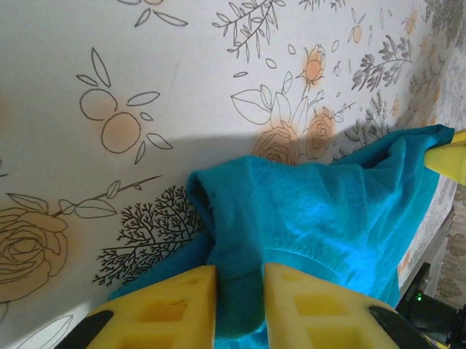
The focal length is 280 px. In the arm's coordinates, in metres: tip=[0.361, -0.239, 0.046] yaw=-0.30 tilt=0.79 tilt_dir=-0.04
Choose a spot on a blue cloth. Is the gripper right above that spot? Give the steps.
Blue cloth: pixel (340, 222)
Where the gripper would land: (240, 278)
Offset right in the image ≈ 0.071 m
Offset up in the image ≈ -0.004 m
Image right, in the arm's axes = (cos(yaw), sin(yaw)) = (cos(-0.30), sin(-0.30)) = (0.955, -0.296)
Image up, in the arm's axes = (-sin(yaw), cos(yaw)) = (0.296, 0.955)
Move = offset right · image right + offset up · image up = 0.071 · (0.955, -0.296) + (-0.004) · (0.296, 0.955) = (0.067, -0.025) m
New position = tip + move = (0.361, -0.239) + (0.067, -0.025) = (0.428, -0.264) m
Distance to move = √(0.067² + (-0.025)²) = 0.072 m
Lined up (within 0.02 m)? 0.072 ≥ 0.02, so no
